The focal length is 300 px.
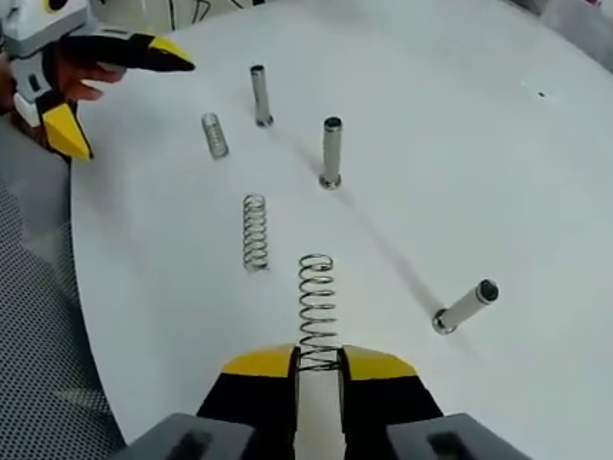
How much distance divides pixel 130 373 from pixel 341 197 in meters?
0.196

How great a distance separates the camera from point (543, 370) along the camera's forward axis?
0.142 meters

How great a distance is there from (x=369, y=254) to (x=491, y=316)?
96mm

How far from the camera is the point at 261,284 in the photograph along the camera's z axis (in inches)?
7.42

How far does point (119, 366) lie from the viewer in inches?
6.04

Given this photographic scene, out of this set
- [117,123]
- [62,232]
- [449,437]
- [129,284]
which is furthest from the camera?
[117,123]

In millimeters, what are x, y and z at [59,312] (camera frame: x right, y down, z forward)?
(-201, 68, 178)

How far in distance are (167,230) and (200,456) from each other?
0.191 m

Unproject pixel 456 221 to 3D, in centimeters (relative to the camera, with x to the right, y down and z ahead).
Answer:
(11.6, -0.7, 21.4)

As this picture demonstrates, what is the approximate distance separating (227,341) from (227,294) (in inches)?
1.22

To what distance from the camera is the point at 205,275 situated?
0.630 feet

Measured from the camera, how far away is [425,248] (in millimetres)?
201

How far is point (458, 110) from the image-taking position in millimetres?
304

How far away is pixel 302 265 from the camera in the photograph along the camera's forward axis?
0.641 feet

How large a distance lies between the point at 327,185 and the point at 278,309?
10.5cm

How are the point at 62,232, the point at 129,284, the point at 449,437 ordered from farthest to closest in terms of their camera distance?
the point at 62,232
the point at 129,284
the point at 449,437

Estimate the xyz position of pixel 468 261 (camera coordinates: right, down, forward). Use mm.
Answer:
(116, 23, 194)

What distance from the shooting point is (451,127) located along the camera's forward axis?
0.283 metres

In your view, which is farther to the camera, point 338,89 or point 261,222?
point 338,89

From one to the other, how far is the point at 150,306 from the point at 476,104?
407mm

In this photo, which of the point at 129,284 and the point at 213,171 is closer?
the point at 129,284

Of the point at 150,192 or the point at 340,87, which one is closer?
the point at 150,192

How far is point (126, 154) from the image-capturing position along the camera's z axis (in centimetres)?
26.7
